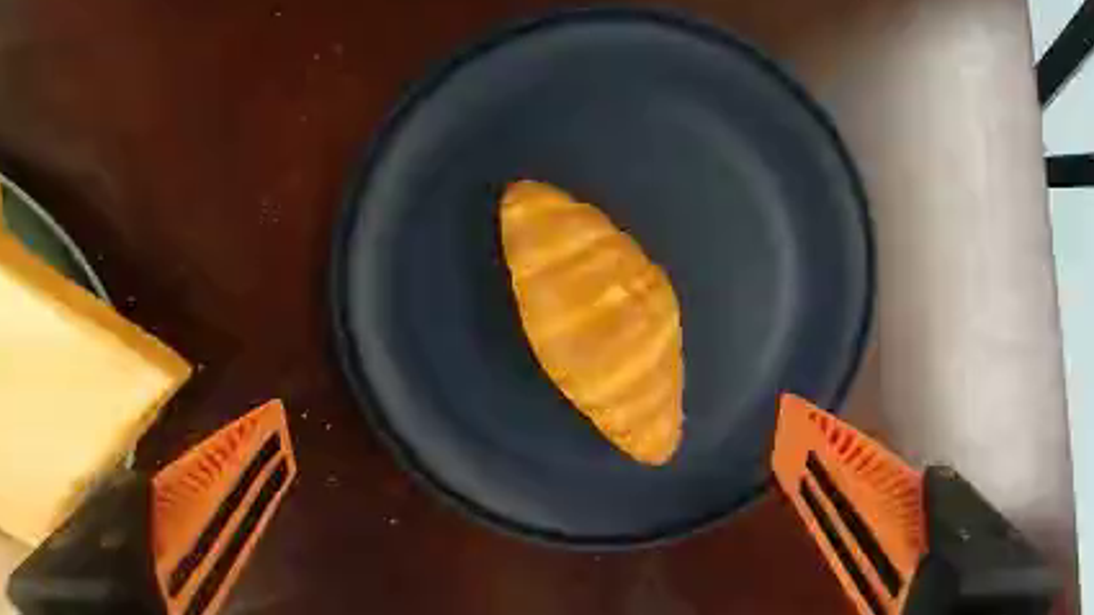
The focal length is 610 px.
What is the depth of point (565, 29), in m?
0.276
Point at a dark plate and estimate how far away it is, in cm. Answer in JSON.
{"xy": [670, 124], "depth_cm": 29.4}
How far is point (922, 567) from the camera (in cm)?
11.4
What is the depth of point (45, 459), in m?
0.266
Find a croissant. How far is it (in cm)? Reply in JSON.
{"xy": [595, 302], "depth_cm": 26.3}
